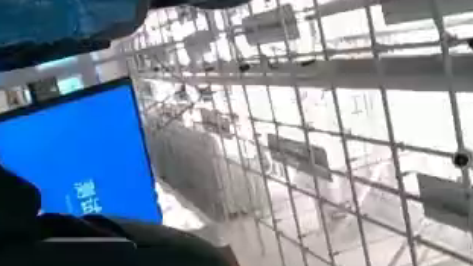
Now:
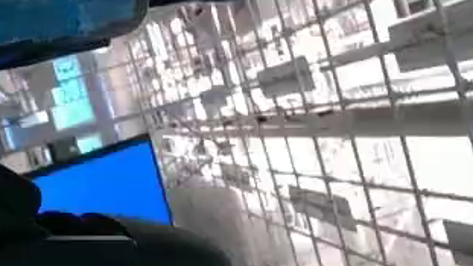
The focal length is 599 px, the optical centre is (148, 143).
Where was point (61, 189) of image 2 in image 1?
[42, 132]
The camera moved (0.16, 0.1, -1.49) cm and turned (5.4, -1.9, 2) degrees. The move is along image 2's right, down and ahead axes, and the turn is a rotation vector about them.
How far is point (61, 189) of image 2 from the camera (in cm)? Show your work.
In image 1: (42, 132)
Lens distortion: small
Without the rotation = (42, 132) rotated by (-5.4, 1.9, -2) degrees = (63, 192)
Disparity in y = 192 - 189 = 3 px, too small to triangulate
Depth by eye ~ 135.5 cm
